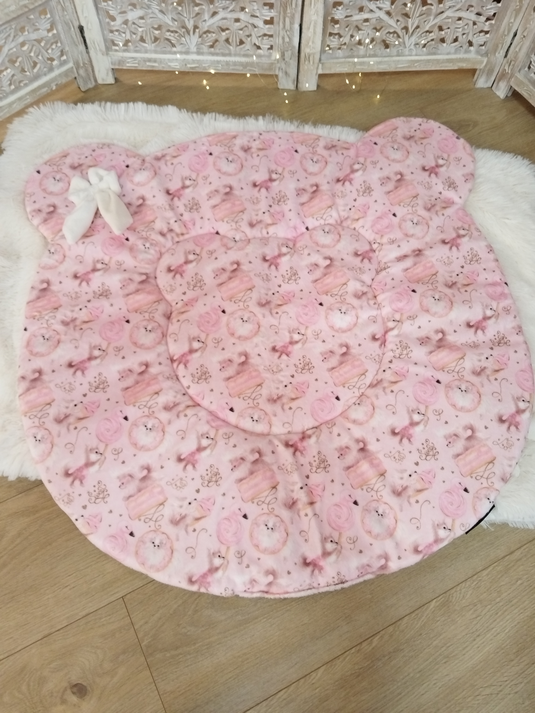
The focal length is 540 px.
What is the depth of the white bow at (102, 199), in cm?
91.6
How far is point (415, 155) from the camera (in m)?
0.983
